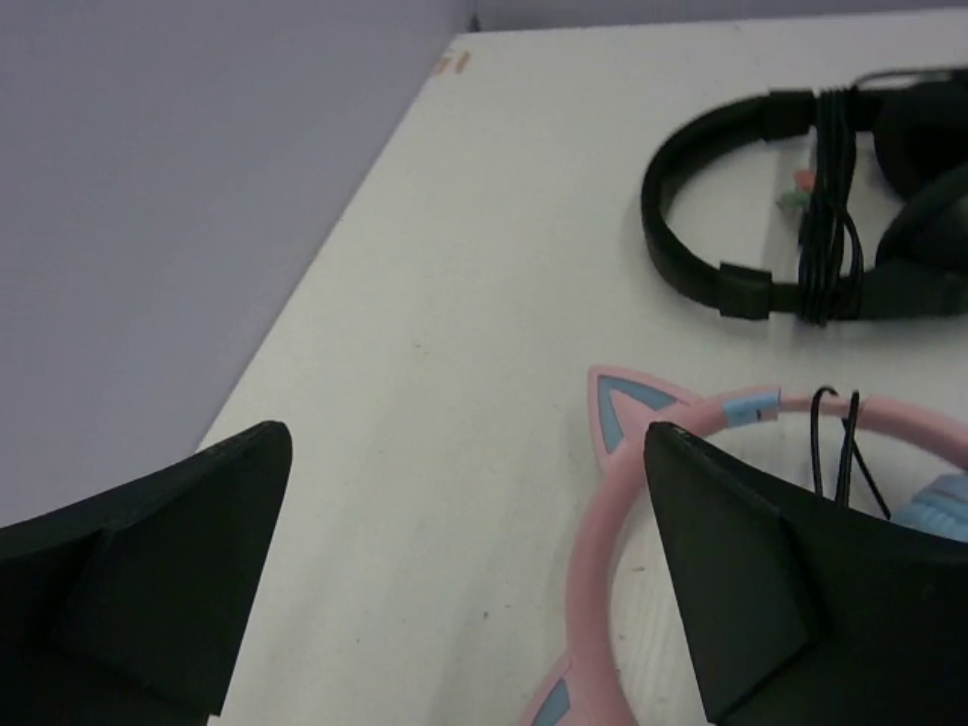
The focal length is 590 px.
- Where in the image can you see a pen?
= Pen not visible.
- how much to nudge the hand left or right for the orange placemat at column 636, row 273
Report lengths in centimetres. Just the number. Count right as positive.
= Not in frame.
